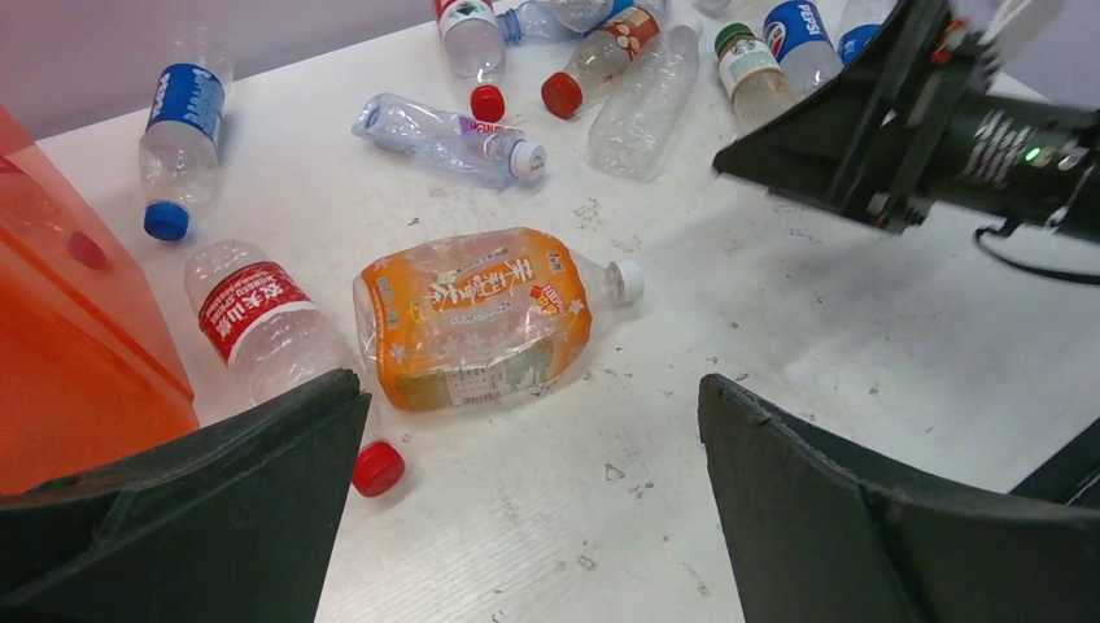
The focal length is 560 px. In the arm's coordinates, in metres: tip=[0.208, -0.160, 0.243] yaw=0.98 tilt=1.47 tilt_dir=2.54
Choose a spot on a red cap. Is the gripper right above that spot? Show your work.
Red cap: at (379, 464)
Where the gripper would land: (529, 555)
Gap right in the picture ≈ -0.090 m
Gap up in the picture ≈ 0.043 m
Picture right, in the arm's axes = (cos(yaw), sin(yaw)) = (cos(0.98), sin(0.98)) = (0.557, 0.830)
Picture up, in the arm's axes = (-sin(yaw), cos(yaw)) = (-0.830, 0.557)
Move = gap right * picture right + gap up * picture up = -0.090 * (0.557, 0.830) + 0.043 * (-0.830, 0.557) = (-0.086, -0.051) m
Goal = tip + move = (0.208, -0.160) + (-0.086, -0.051) = (0.122, -0.211) m
Length of the move = sqrt((-0.086)^2 + (-0.051)^2) = 0.100 m
Lined up (within 0.02 m)? 0.100 >= 0.02, so no
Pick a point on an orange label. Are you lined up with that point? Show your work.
Orange label: at (479, 301)
Where the gripper would land: (529, 555)
Gap right in the picture ≈ -0.036 m
Gap up in the picture ≈ 0.144 m
Picture right, in the arm's axes = (cos(yaw), sin(yaw)) = (cos(0.98), sin(0.98)) = (0.557, 0.830)
Picture up, in the arm's axes = (-sin(yaw), cos(yaw)) = (-0.830, 0.557)
Move = gap right * picture right + gap up * picture up = -0.036 * (0.557, 0.830) + 0.144 * (-0.830, 0.557) = (-0.140, 0.050) m
Goal = tip + move = (0.208, -0.160) + (-0.140, 0.050) = (0.068, -0.110) m
Length of the move = sqrt((-0.140)^2 + 0.050^2) = 0.149 m
Lined up (within 0.02 m)? 0.149 >= 0.02, so no
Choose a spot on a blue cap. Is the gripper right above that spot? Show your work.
Blue cap: at (166, 214)
Where the gripper would land: (529, 555)
Gap right in the picture ≈ -0.299 m
Gap up in the picture ≈ 0.247 m
Picture right, in the arm's axes = (cos(yaw), sin(yaw)) = (cos(0.98), sin(0.98)) = (0.557, 0.830)
Picture up, in the arm's axes = (-sin(yaw), cos(yaw)) = (-0.830, 0.557)
Move = gap right * picture right + gap up * picture up = -0.299 * (0.557, 0.830) + 0.247 * (-0.830, 0.557) = (-0.372, -0.111) m
Goal = tip + move = (0.208, -0.160) + (-0.372, -0.111) = (-0.164, -0.271) m
Length of the move = sqrt((-0.372)^2 + (-0.111)^2) = 0.388 m
Lined up (within 0.02 m)? 0.388 >= 0.02, so no
